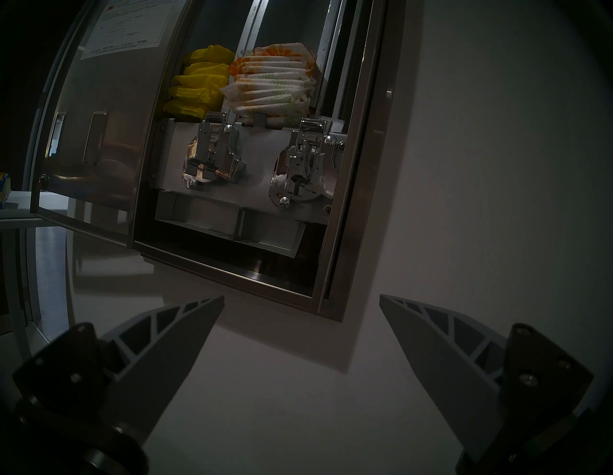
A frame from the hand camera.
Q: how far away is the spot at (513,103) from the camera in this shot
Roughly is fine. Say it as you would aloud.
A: twenty-three centimetres
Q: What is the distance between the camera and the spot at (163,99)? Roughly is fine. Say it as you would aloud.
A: thirty centimetres
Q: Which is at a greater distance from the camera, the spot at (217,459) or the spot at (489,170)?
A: the spot at (217,459)
